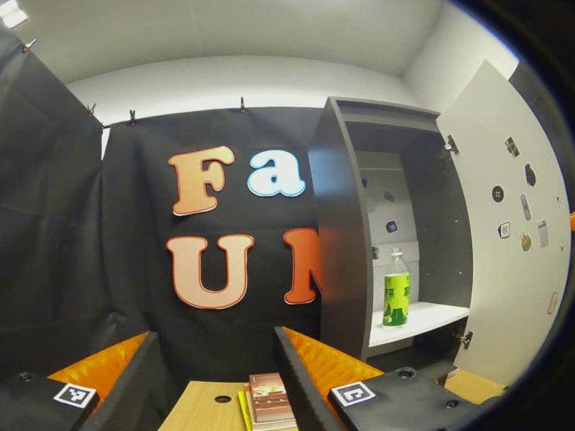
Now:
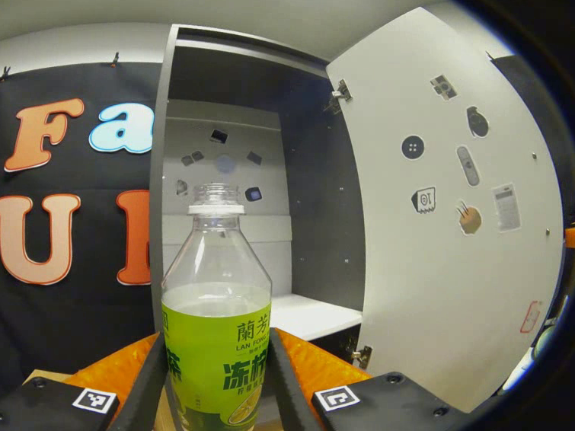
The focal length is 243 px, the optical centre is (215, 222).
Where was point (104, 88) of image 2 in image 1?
[245, 136]
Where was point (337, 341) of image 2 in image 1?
[448, 331]
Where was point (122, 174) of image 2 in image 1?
[283, 215]
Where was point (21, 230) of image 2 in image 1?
[197, 265]
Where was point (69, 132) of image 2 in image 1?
[228, 179]
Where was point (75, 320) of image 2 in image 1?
[248, 336]
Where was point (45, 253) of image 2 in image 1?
[221, 283]
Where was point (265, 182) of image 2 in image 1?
[398, 216]
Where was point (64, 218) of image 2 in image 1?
[239, 254]
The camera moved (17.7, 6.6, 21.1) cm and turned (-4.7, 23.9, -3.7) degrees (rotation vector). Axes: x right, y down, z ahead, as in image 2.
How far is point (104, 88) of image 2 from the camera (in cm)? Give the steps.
In image 1: (245, 136)
Lens distortion: too large to triangulate
Depth ≈ 74.1 cm
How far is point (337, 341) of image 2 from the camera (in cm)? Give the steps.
In image 1: (448, 331)
Lens distortion: too large to triangulate
Depth ≈ 38.7 cm
